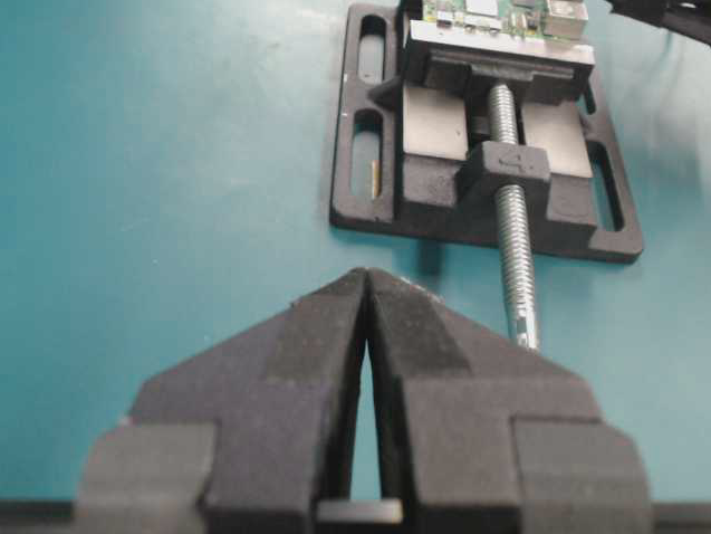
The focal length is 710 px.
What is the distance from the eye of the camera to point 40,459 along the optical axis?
0.27 m

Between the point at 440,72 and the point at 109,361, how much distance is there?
22.5 cm

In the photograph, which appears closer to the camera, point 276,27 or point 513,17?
point 513,17

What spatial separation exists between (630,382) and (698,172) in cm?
17.0

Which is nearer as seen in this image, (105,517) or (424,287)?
(105,517)

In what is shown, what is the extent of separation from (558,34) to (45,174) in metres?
0.28

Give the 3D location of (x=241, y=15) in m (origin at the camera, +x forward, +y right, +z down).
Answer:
(0.459, -0.074, -0.164)

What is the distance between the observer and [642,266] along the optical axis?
0.38 meters

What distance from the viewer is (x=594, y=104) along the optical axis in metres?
0.44

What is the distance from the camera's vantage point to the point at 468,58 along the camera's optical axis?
378mm

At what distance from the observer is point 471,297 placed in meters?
0.35

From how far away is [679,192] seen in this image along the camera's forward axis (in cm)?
41.8

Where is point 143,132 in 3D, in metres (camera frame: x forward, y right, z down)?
(0.380, -0.114, -0.073)

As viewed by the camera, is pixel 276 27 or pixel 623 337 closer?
pixel 623 337

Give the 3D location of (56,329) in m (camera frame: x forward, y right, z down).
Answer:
(0.301, -0.128, 0.027)

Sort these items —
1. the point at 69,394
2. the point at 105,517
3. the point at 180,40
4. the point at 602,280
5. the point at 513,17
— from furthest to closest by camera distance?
the point at 180,40, the point at 513,17, the point at 602,280, the point at 69,394, the point at 105,517

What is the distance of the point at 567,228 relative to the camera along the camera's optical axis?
352 millimetres

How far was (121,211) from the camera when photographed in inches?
13.59

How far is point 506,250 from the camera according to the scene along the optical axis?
1.022ft

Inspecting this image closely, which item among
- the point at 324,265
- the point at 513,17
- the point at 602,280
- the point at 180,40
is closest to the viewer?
the point at 324,265

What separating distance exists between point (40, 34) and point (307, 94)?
16.3 centimetres

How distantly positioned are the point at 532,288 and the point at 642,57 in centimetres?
28.6
